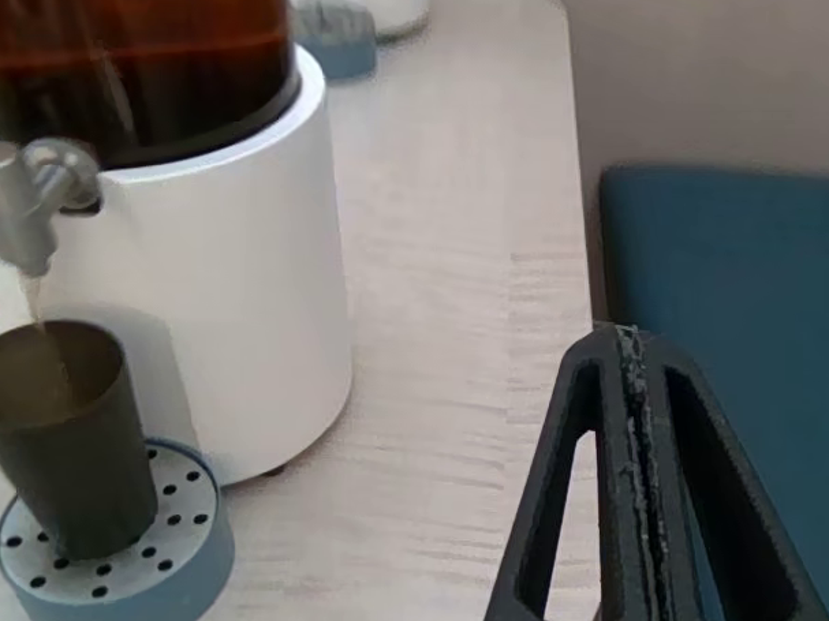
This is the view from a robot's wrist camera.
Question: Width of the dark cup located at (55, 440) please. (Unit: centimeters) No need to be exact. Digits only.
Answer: 7

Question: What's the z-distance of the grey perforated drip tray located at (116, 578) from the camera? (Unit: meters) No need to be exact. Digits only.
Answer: 0.47

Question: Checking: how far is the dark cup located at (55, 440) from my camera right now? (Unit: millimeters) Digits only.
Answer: 411

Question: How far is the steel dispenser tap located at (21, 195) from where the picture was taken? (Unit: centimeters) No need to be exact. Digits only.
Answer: 37

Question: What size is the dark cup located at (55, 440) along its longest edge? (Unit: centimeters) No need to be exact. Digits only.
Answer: 13

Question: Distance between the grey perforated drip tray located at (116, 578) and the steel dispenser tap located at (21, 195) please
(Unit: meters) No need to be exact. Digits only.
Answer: 0.21

